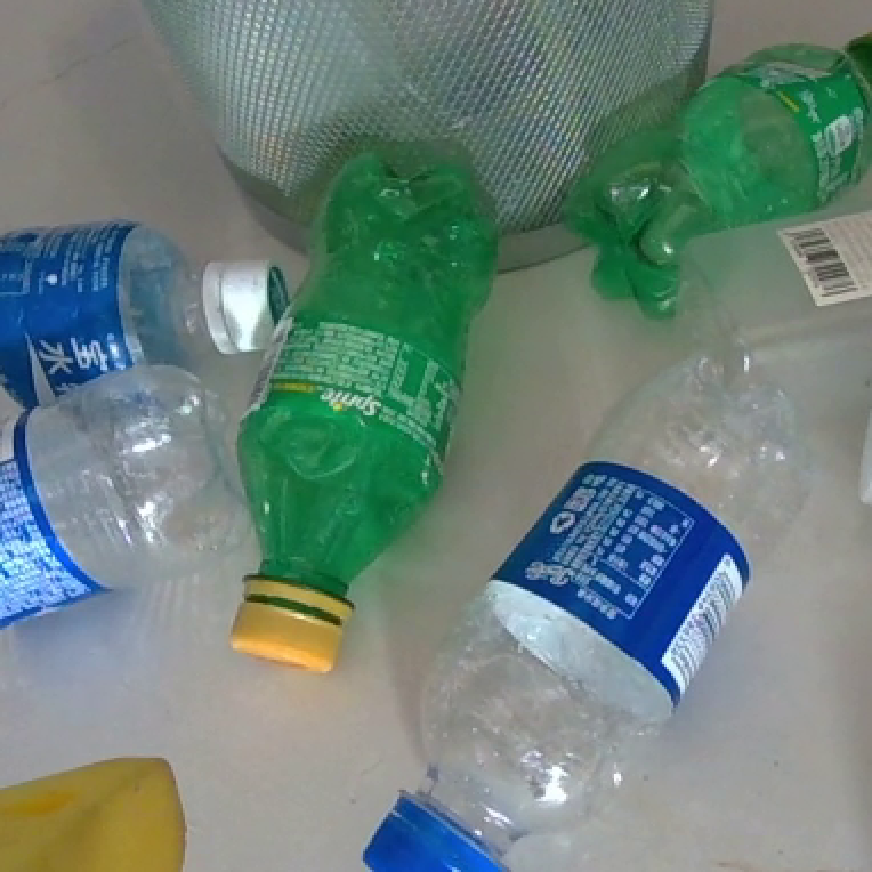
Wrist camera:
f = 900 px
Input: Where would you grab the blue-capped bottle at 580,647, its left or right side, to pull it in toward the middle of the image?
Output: left
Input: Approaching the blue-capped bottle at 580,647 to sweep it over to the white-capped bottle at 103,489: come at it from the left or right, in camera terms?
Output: right
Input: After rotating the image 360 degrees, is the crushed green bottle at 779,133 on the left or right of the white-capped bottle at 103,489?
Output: right
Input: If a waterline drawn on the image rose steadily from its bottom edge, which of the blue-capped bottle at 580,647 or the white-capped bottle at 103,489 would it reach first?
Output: the blue-capped bottle
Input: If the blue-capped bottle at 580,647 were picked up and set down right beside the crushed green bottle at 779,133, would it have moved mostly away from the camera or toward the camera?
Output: away from the camera
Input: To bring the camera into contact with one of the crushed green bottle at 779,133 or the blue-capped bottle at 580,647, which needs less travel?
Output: the blue-capped bottle
